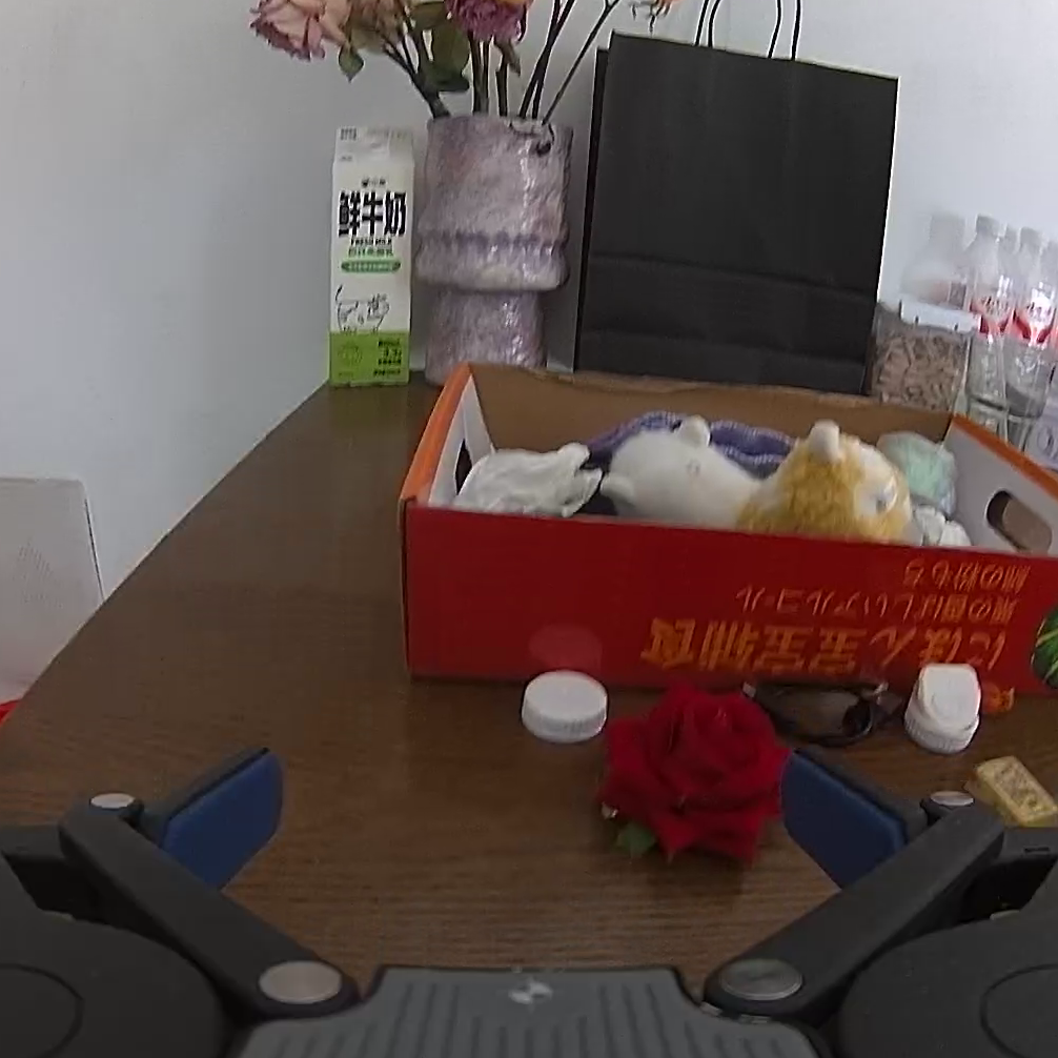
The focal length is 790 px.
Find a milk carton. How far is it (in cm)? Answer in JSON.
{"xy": [372, 162], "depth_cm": 61.0}
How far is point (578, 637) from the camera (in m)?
0.28
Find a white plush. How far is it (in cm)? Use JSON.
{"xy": [665, 475], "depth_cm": 32.6}
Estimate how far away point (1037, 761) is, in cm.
26.1
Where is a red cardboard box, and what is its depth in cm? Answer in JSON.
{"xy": [630, 603], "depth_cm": 27.6}
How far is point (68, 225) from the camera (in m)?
0.72
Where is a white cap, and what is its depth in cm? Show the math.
Pixel: (566, 708)
Opposite edges: (523, 707), (606, 707)
Size in the image = 606 - 523 = 83 px
True size: about 2.9 cm
Distance = focal length * true size / size in the image = 790 * 2.9 / 83 = 27.6 cm
